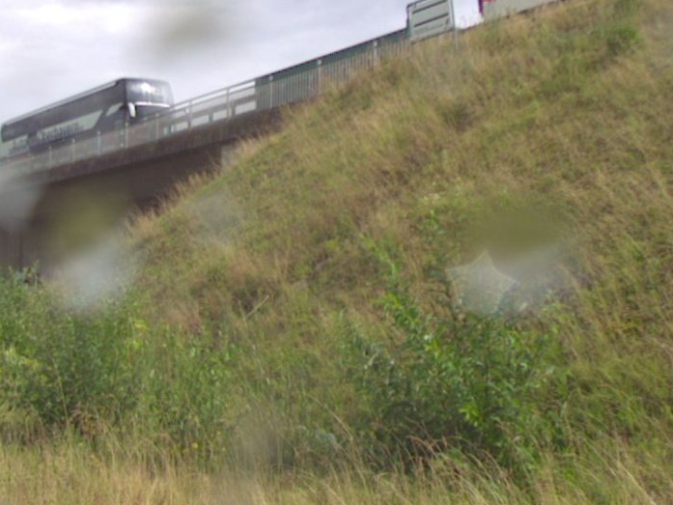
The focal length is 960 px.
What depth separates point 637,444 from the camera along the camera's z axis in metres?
6.89

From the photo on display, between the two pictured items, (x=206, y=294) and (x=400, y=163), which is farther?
(x=400, y=163)

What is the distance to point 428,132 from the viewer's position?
14.7 m

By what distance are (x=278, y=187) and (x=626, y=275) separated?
8964mm

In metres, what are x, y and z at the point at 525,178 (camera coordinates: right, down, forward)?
(2.22, -0.88, 12.31)

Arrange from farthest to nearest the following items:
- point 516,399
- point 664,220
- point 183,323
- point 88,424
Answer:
point 183,323 > point 664,220 > point 88,424 > point 516,399

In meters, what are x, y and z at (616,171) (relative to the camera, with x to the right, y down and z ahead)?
(2.96, -0.85, 11.22)

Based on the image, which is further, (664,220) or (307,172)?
(307,172)

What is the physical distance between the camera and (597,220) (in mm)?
10378

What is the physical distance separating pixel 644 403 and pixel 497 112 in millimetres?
7935

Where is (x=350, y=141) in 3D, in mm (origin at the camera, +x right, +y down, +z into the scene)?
(172, -1935, 17611)

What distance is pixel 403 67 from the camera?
19614mm

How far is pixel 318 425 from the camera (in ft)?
24.9

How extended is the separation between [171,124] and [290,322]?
2202cm

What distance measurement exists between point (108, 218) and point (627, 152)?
37976 millimetres

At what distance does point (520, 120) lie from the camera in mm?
13828

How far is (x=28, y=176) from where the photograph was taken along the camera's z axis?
4085cm

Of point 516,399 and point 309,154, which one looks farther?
point 309,154

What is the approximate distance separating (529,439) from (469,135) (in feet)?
24.9

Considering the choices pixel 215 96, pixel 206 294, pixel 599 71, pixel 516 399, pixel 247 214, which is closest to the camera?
pixel 516 399

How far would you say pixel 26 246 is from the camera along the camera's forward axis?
4724 centimetres

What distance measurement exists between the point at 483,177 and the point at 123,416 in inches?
248

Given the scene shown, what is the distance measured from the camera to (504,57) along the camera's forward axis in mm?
16784
